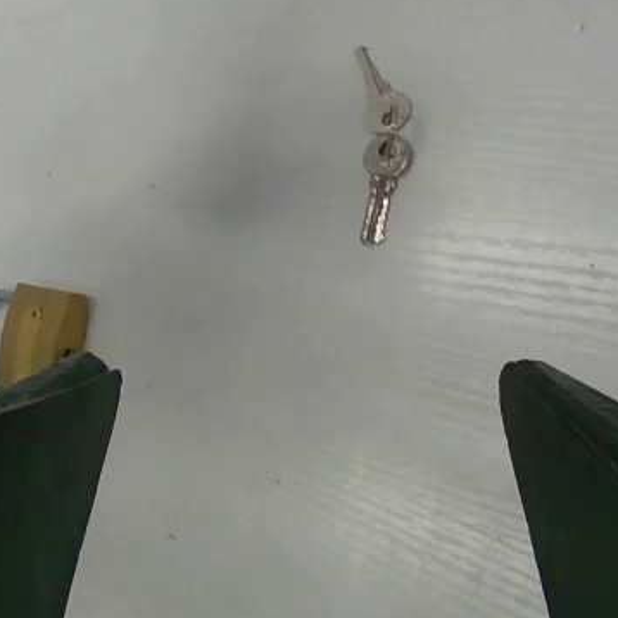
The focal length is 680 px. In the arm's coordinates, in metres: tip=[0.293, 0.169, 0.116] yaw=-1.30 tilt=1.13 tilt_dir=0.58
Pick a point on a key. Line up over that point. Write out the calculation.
Key: pixel (387, 157)
Spot straight below the gripper: (478, 383)
Gap right in the image ≈ -0.033 m
Gap up in the image ≈ 0.089 m
Image right, in the arm's axes = (cos(yaw), sin(yaw)) = (cos(-1.30), sin(-1.30)) = (0.267, -0.964)
Image up, in the arm's axes = (-sin(yaw), cos(yaw)) = (0.964, 0.267)
Move = gap right × image right + gap up × image up = -0.033 × (0.267, -0.964) + 0.089 × (0.964, 0.267) = (0.077, 0.056) m
New position = tip + move = (0.293, 0.169) + (0.077, 0.056) = (0.370, 0.225) m
Length of the move = √(0.077² + 0.056²) = 0.095 m
Lined up before moving (within 0.02 m)? 0.095 ≥ 0.02, so no
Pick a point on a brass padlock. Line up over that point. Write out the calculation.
Brass padlock: pixel (47, 318)
Spot straight below the gripper: (478, 383)
Gap right in the image ≈ -0.226 m
Gap up in the image ≈ 0.036 m
Image right, in the arm's axes = (cos(yaw), sin(yaw)) = (cos(-1.30), sin(-1.30)) = (0.267, -0.964)
Image up, in the arm's axes = (-sin(yaw), cos(yaw)) = (0.964, 0.267)
Move = gap right × image right + gap up × image up = -0.226 × (0.267, -0.964) + 0.036 × (0.964, 0.267) = (-0.026, 0.227) m
New position = tip + move = (0.293, 0.169) + (-0.026, 0.227) = (0.267, 0.396) m
Length of the move = √((-0.026)² + 0.227²) = 0.228 m
Lined up before moving (within 0.02 m)? 0.228 ≥ 0.02, so no
